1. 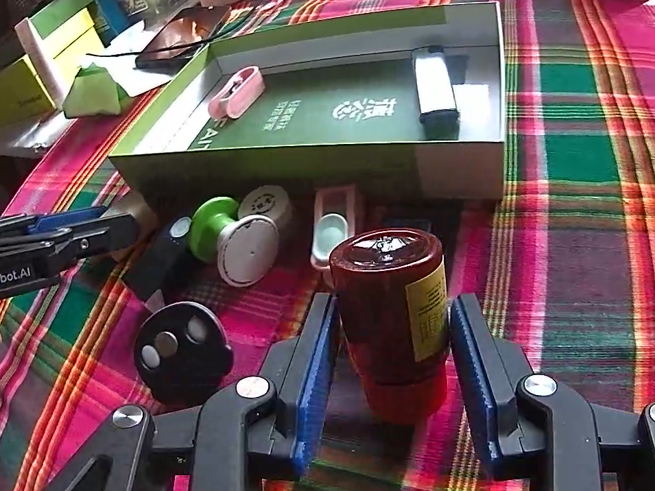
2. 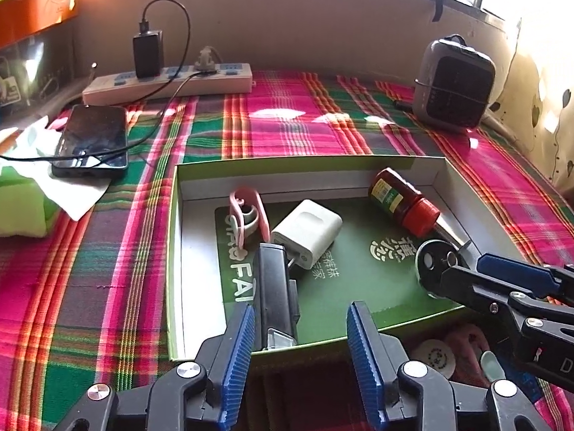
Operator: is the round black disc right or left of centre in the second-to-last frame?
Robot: left
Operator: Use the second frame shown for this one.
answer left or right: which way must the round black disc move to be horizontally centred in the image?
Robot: left
